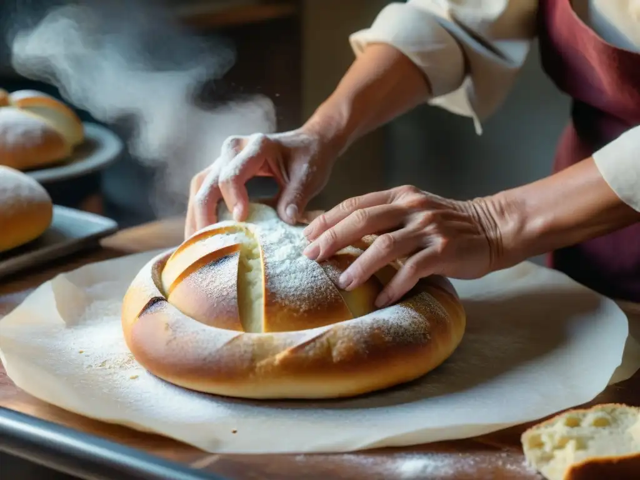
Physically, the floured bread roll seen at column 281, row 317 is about 285 mm in length.
